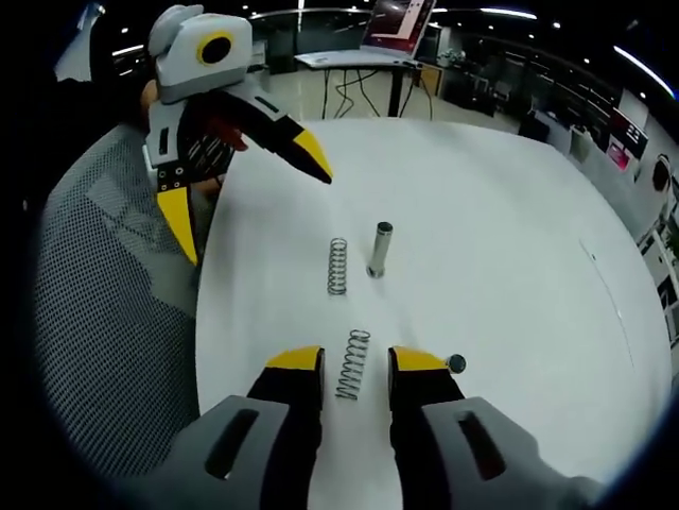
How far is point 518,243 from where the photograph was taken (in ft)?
0.765

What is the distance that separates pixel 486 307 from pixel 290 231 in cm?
21.3

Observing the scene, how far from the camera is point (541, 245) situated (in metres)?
0.233

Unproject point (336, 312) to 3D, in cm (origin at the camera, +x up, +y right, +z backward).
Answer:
(-4.9, -0.9, -17.8)

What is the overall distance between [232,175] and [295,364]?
1.042 feet

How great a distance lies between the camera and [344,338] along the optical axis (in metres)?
0.165

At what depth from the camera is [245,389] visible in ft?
0.438

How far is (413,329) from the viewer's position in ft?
0.555

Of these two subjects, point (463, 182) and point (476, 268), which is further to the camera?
point (463, 182)

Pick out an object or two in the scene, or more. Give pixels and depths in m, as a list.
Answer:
- table (509,213): 0.271 m
- spring (350,367): 0.151 m

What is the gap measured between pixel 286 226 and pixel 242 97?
142 mm

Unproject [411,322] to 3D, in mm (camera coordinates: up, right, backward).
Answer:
(-58, 52, -173)

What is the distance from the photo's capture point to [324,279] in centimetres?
19.7

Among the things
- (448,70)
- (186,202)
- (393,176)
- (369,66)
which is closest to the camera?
(186,202)

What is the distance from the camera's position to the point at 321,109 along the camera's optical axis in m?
2.535

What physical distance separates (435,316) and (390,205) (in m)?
0.142

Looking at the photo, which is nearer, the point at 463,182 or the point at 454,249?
the point at 454,249

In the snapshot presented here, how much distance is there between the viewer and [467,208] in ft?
0.879
